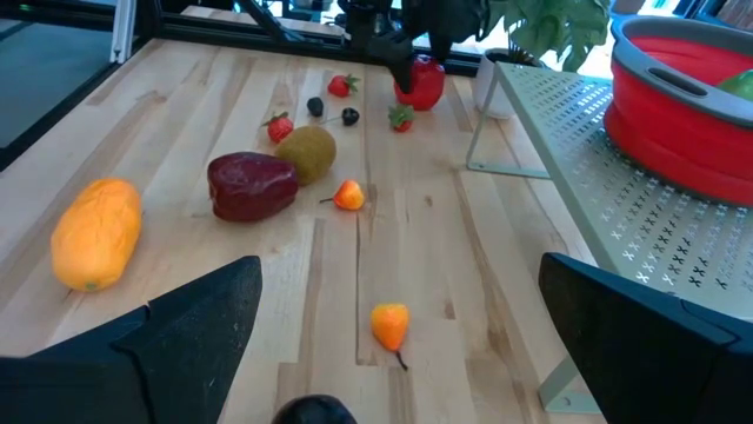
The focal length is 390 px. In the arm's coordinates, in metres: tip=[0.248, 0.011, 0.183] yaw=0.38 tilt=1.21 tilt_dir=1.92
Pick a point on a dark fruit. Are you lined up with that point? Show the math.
Dark fruit: pixel (351, 116)
Where the gripper would land if lowered straight down: below the image
Error right in the image ≈ -0.028 m
Error up in the image ≈ 0.412 m
Image right, in the arm's axes = (cos(yaw), sin(yaw)) = (cos(0.38), sin(0.38)) = (0.929, 0.371)
Image up, in the arm's axes = (-sin(yaw), cos(yaw)) = (-0.371, 0.929)
Move = error right × image right + error up × image up = -0.028 × (0.929, 0.371) + 0.412 × (-0.371, 0.929) = (-0.179, 0.372) m
Goal = tip + move = (0.248, 0.011) + (-0.179, 0.372) = (0.069, 0.383) m
Distance to move = √((-0.179)² + 0.372²) = 0.413 m
Lined up (within 0.02 m)? 0.413 ≥ 0.02, so no
